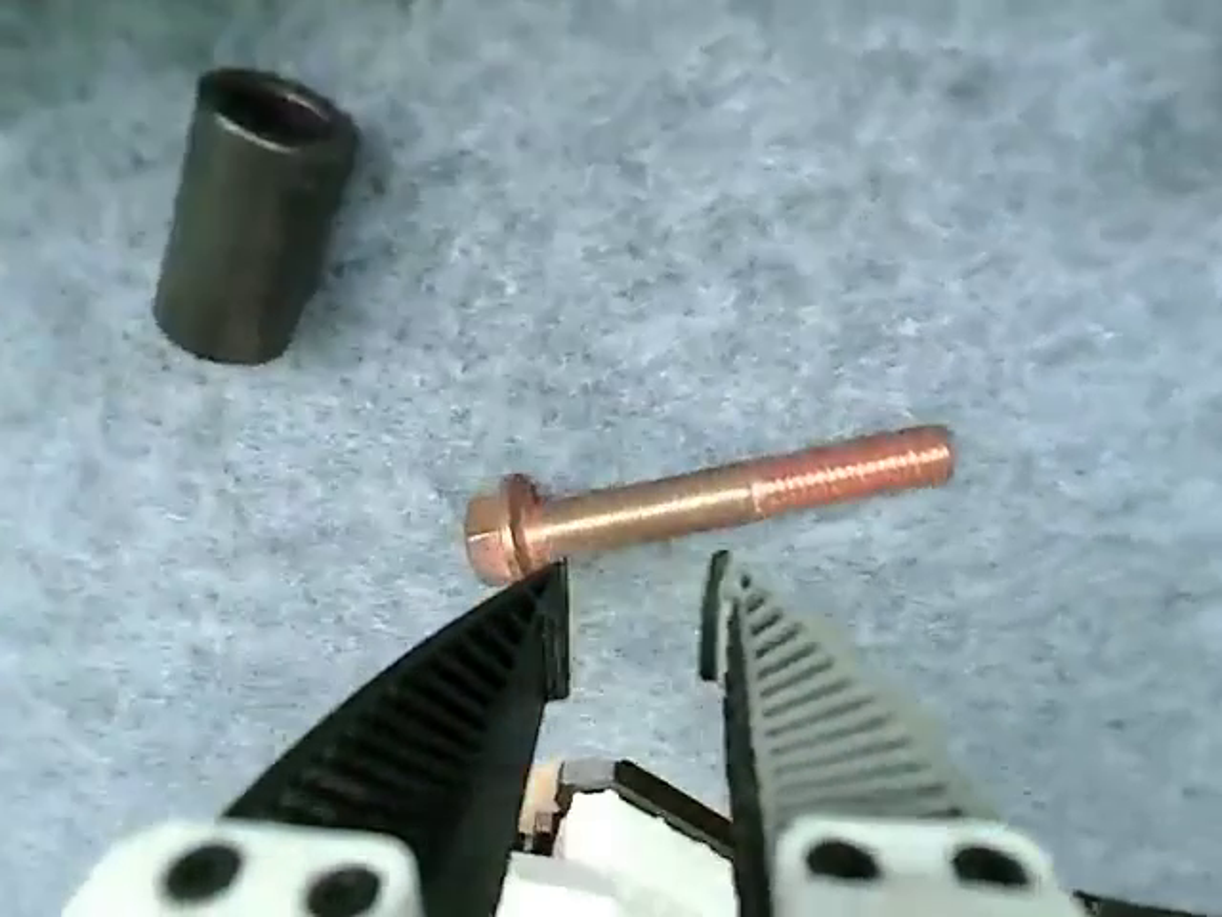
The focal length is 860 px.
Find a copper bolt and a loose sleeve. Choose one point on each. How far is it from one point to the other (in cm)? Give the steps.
Copper bolt: at (707, 501), depth ≈ 13.7 cm
Loose sleeve: at (254, 214), depth ≈ 10.5 cm
Offset in the image plane ≈ 6.9 cm
Depth offset = 13.7 - 10.5 = 3.2 cm
Distance = √(offset in the image plane² + depth offset²) = √(6.9² + 3.2²) = 7.6 cm
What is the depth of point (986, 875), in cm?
7.3
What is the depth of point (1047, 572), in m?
0.147
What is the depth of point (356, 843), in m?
0.074
